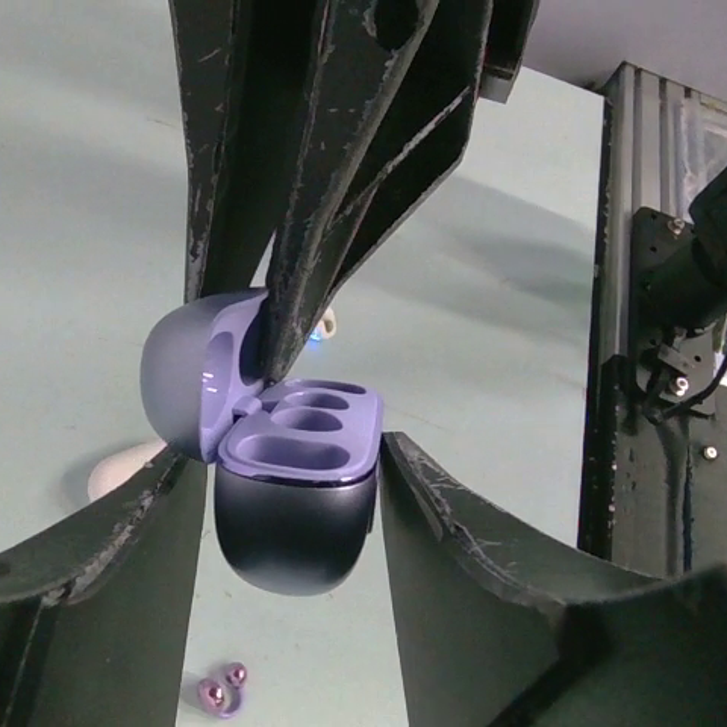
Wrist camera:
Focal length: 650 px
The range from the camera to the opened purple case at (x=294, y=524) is 10.6 centimetres.
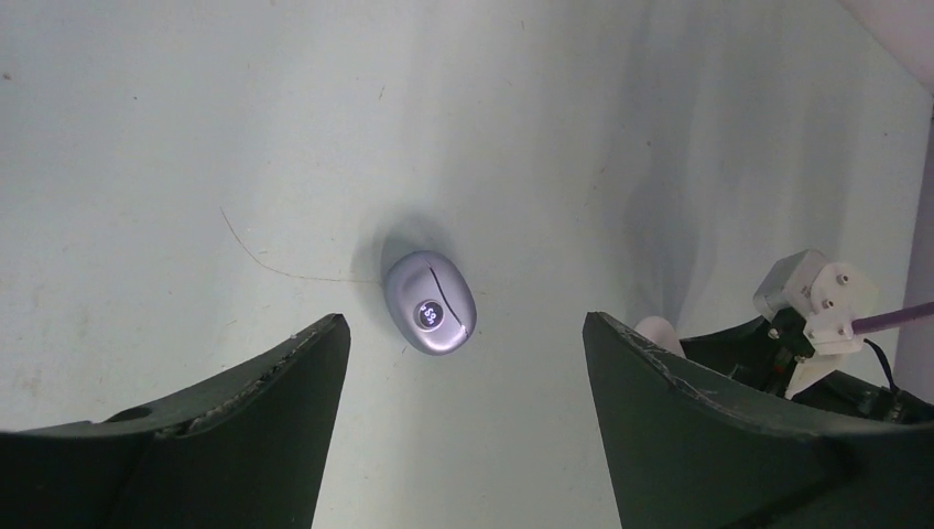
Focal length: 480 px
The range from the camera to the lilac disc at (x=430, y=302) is 27.8 centimetres.
